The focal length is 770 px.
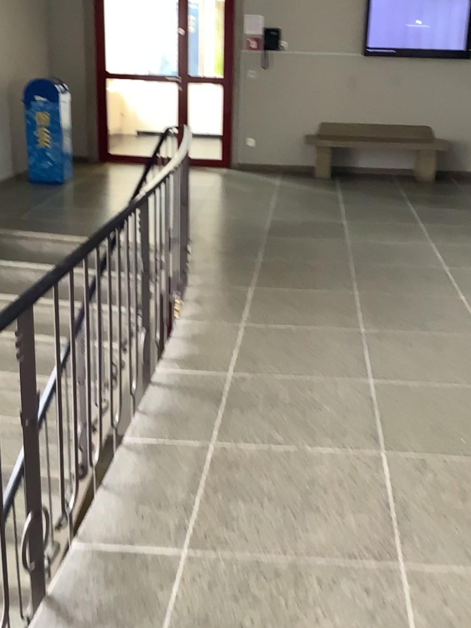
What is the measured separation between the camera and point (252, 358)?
157 inches

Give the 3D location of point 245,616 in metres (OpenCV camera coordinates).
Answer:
(0.03, 0.86, 2.27)

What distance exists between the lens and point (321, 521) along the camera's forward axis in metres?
2.68

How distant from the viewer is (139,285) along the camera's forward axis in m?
3.43

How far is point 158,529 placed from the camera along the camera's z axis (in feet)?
8.69

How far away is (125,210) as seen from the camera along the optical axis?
10.6 ft

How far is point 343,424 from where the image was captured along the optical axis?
333 cm

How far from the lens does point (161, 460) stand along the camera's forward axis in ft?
10.1

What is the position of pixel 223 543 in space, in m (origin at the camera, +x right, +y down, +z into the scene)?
(-0.04, 0.74, 2.57)

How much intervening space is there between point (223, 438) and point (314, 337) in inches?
47.6

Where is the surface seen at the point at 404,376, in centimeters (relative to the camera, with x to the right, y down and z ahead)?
(83, 31, 379)

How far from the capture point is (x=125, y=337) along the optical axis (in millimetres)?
3237

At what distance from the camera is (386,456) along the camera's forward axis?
3.08 metres
